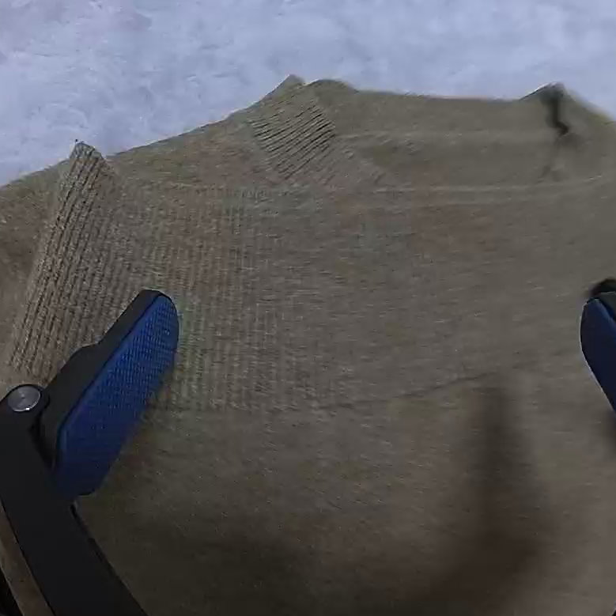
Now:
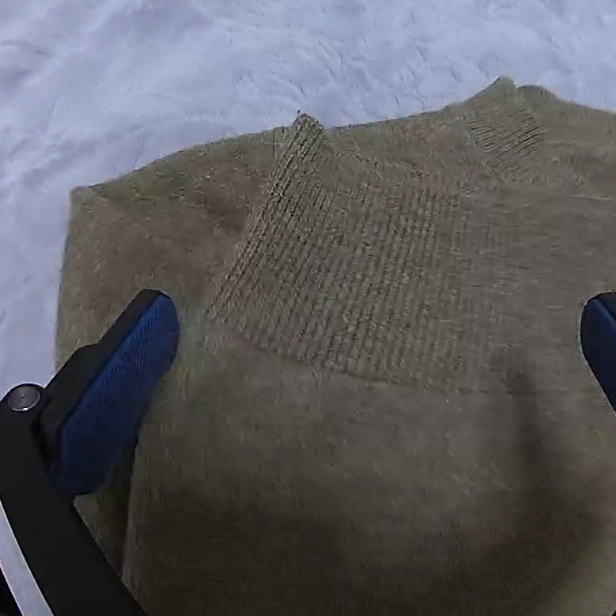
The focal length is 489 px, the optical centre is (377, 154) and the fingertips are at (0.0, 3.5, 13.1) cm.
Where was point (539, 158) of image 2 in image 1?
[333, 155]
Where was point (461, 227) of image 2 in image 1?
[250, 240]
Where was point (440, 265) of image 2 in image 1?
[232, 282]
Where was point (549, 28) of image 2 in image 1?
[347, 15]
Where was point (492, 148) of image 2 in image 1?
[279, 152]
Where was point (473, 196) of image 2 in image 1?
[261, 206]
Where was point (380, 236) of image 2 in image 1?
[168, 260]
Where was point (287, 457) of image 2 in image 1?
[109, 494]
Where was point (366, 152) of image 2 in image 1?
[148, 174]
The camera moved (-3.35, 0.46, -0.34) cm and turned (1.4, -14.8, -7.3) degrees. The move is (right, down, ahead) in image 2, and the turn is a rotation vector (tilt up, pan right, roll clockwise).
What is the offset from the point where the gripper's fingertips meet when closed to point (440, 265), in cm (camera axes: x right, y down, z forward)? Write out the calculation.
Match in image 1: (232, 282)
Lens distortion: too large to triangulate
Depth ≈ 15.5 cm
Right of the camera = (x − centre x) × depth ÷ focal length = (440 − 377) × 15.5 ÷ 489 = 2.0 cm
Down from the camera = (y − centre y) × depth ÷ focal length = (265 − 154) × 15.5 ÷ 489 = 3.5 cm
Offset = (right, down, depth) − fingertips = (2.0, 3.5, 15.5) − (0.0, 3.5, 13.1) = (2.0, 0.0, 2.4) cm
Between the fingers? no
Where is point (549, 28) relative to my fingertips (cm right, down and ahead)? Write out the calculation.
Match in image 1: (347, 15)
Lens distortion: too large to triangulate
Depth ≈ 23.8 cm
Right of the camera ≈ 9.0 cm
Down from the camera ≈ -6.5 cm
Offset = (right, down, depth) − fingertips = (9.0, -6.5, 23.8) − (0.0, 3.5, 13.1) = (9.0, -10.0, 10.7) cm
Between the fingers? no
